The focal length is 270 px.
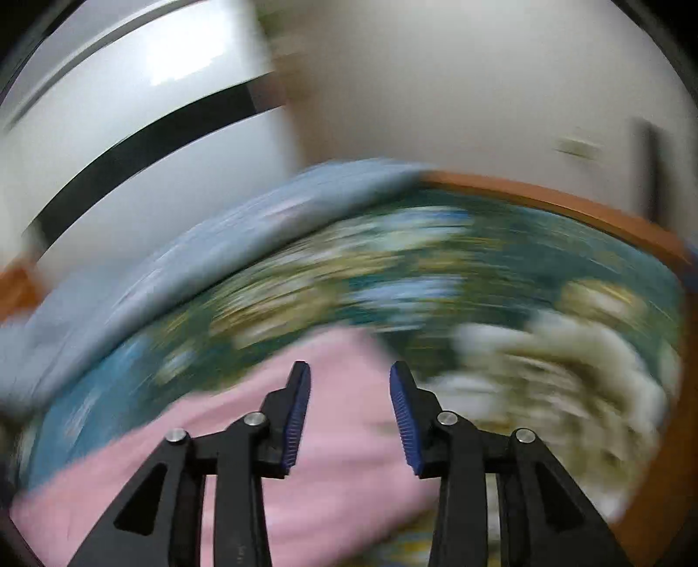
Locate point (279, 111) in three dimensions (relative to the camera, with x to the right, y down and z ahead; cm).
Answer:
(-46.0, -128.3, 144.4)

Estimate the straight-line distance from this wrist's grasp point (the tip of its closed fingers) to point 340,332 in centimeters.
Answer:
16.4

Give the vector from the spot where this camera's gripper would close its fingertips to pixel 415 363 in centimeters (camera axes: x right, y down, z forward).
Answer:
(6.1, 2.1, 10.3)

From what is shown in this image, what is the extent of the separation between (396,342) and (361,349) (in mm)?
35

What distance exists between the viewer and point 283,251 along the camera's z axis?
0.565m

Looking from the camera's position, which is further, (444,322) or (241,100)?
(241,100)

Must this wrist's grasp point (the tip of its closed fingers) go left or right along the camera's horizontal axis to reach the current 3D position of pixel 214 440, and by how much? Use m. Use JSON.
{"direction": "left", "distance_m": 0.044}

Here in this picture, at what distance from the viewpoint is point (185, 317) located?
473 mm

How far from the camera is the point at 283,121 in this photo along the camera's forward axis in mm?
1486

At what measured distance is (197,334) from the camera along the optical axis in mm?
402

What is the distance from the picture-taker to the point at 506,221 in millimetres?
374

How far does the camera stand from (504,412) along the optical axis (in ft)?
0.538

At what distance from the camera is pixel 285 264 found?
1.653ft

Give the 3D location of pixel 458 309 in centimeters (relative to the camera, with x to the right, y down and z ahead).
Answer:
(11.6, 0.9, 26.4)

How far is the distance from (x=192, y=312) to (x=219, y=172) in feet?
4.629

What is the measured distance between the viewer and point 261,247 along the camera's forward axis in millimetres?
571

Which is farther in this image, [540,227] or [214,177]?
[214,177]

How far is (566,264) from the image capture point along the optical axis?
248 millimetres

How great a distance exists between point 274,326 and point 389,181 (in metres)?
0.462

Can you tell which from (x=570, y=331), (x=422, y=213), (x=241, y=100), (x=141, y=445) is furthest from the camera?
(x=241, y=100)

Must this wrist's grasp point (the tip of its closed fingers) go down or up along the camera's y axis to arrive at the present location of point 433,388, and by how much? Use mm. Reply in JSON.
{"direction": "down", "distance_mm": 36}

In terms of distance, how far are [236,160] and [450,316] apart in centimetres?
175.1

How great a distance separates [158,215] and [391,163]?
157.8 cm

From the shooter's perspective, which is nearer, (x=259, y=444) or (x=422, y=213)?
(x=259, y=444)

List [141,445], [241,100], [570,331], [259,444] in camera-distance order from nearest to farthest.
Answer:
[259,444]
[570,331]
[141,445]
[241,100]

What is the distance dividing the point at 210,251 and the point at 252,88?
1521mm

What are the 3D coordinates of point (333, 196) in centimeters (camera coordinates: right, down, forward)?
(-3.4, -24.2, 59.0)
